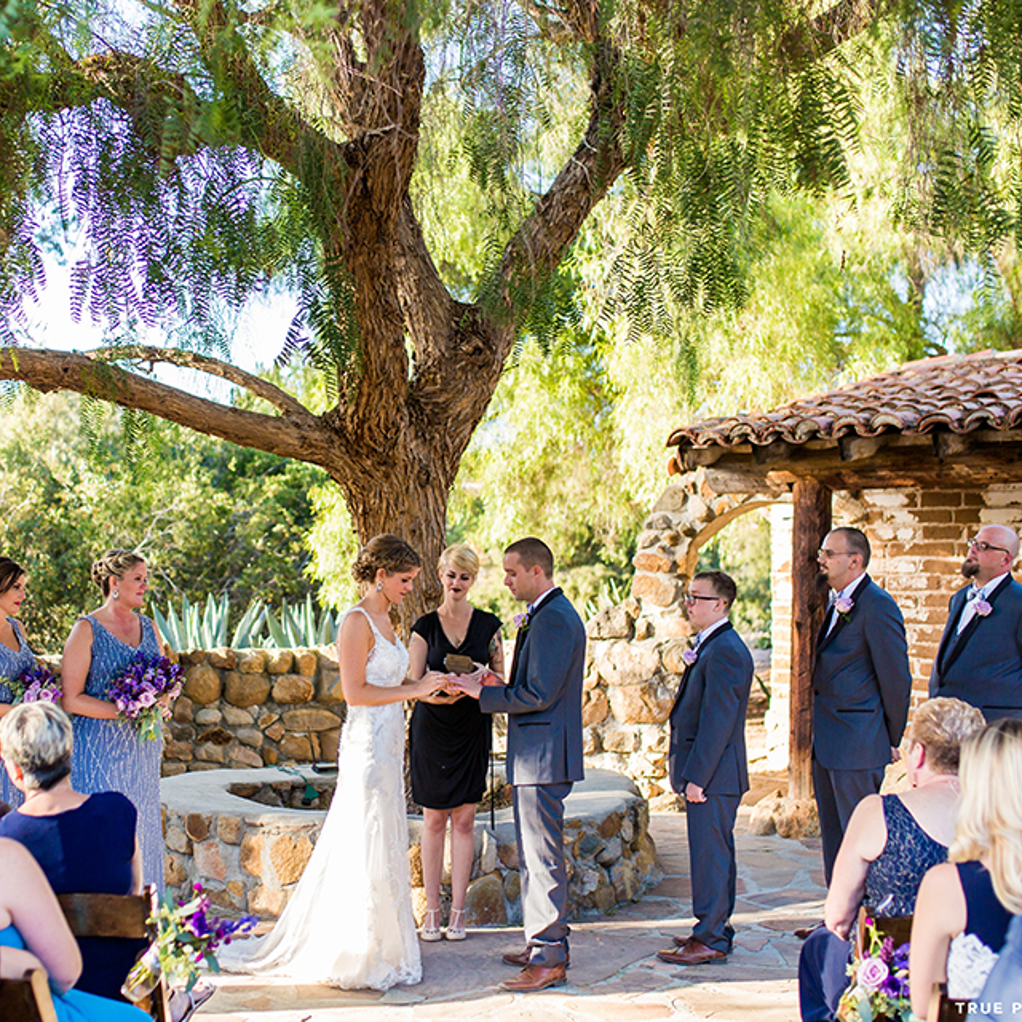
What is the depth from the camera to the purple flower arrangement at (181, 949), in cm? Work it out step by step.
Edges: (201, 885), (131, 1000)
True span across the view ≈ 32.7 cm
Apparent span = √((201 - 131)² + (1000 - 885)²) = 135 px
Focal length ≈ 1210 px
Depth = focal length · true span / apparent span = 1210 · 32.7 / 135 = 293.1 cm
